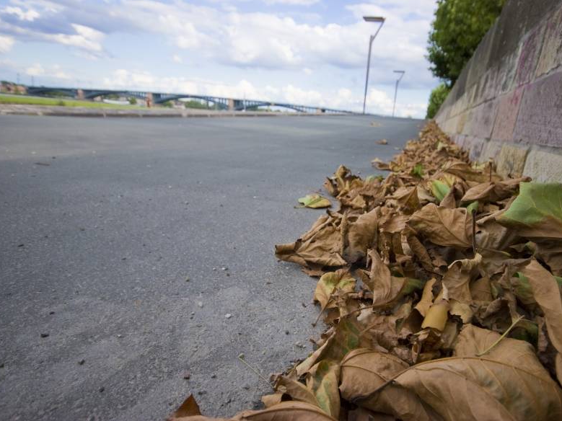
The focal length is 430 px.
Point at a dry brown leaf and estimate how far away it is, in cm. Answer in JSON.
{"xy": [315, 245], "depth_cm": 73.7}
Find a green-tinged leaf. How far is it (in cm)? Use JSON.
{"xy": [552, 214], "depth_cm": 52.5}
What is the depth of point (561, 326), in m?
0.391
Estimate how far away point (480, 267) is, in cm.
53.1
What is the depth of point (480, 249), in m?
0.566
